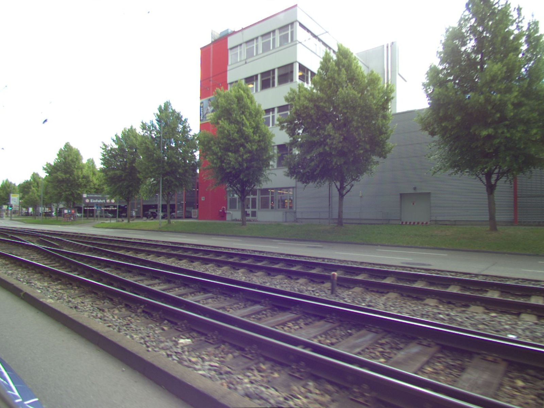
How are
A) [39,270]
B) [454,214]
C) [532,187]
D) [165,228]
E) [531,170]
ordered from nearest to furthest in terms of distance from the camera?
[39,270]
[531,170]
[532,187]
[454,214]
[165,228]

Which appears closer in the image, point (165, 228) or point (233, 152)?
point (233, 152)

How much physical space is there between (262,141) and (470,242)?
59.3ft

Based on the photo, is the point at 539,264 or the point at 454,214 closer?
the point at 539,264

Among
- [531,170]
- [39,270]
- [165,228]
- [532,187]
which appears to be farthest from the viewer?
[165,228]

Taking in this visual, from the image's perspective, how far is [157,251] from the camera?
1154 centimetres

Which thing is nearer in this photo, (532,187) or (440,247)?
(440,247)

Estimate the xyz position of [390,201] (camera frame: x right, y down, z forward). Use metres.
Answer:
(10.01, -0.18, 28.56)

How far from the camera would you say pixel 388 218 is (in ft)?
93.5

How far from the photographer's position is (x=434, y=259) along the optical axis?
11.6 meters

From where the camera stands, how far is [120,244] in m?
15.9

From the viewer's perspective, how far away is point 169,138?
35.3 metres

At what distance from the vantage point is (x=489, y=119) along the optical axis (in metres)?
16.2

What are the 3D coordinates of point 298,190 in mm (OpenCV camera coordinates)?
(2659, -1377, 34639)

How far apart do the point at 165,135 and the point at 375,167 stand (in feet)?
72.2

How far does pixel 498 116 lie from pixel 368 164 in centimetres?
894

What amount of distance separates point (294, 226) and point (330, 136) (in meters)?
8.48

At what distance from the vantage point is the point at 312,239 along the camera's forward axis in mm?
22441

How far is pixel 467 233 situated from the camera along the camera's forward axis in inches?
725

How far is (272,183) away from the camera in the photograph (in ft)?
121

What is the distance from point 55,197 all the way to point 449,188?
55.7 meters

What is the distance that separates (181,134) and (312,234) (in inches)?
824

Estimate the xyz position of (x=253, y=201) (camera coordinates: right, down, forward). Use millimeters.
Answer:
(-2238, -324, 41175)
